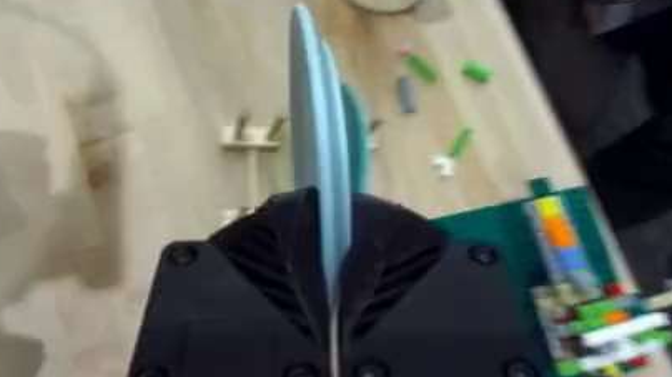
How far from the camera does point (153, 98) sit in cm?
48.3

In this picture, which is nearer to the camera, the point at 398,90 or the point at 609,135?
the point at 398,90

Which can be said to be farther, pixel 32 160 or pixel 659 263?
pixel 659 263

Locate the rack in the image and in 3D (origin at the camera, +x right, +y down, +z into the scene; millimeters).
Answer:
(252,133), at (-68, -45, 492)

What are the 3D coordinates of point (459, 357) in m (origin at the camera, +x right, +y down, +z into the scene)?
(0.024, 0.032, 0.118)

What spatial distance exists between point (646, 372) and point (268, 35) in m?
0.43

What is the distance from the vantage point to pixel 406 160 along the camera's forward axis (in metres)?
0.52

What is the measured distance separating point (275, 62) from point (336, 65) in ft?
0.18

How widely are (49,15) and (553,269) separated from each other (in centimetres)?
43.9

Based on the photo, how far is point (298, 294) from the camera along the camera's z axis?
0.14 metres

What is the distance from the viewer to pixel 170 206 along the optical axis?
0.47m

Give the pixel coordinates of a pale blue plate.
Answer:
[318,107]

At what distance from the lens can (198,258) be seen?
0.15 m

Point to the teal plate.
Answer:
[356, 140]

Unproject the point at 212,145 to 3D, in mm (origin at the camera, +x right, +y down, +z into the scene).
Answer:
(-99, -35, 486)

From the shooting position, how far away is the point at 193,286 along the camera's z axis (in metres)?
0.14

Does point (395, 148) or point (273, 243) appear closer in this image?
point (273, 243)

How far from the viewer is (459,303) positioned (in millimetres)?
133

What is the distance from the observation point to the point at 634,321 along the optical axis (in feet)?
1.36

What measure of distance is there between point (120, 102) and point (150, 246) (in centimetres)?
11.8
